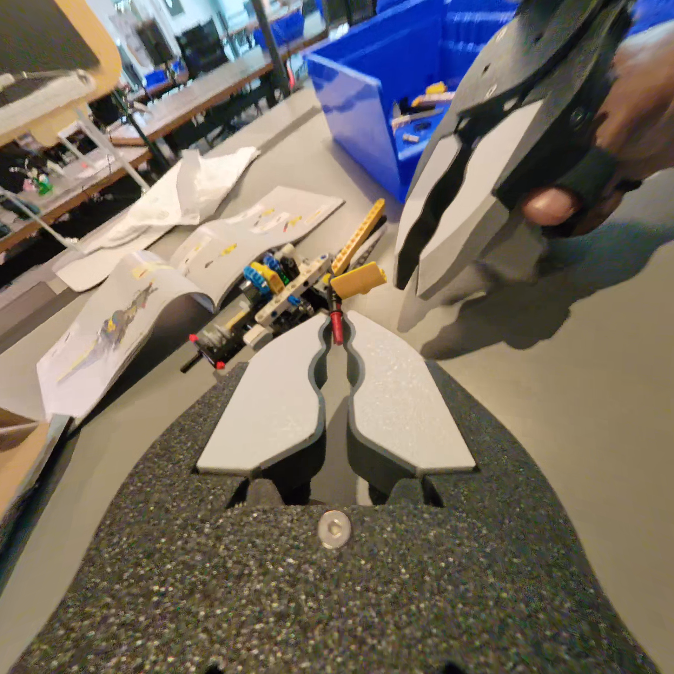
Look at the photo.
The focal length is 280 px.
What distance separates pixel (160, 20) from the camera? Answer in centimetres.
About 454.6cm
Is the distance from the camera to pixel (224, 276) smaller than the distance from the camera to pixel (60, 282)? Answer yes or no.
Yes
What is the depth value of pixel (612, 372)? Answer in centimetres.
About 15.0cm
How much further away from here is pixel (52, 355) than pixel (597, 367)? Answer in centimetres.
About 13.3cm
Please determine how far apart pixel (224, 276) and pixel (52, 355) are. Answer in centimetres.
About 19.5cm
